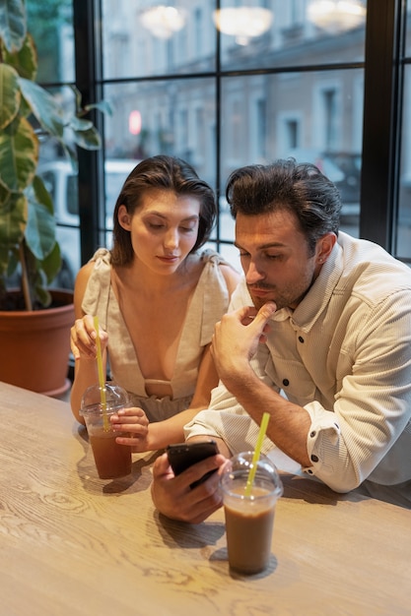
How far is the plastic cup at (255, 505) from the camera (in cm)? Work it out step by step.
Edges: (248, 451), (259, 573)
Physical size ≈ 19.9 cm
Size in the image = √((259 - 248)² + (573 - 451)²) = 122 px
Focal length ≈ 740 px
Distance = focal length × physical size / size in the image = 740 × 19.9 / 122 = 120.7 cm
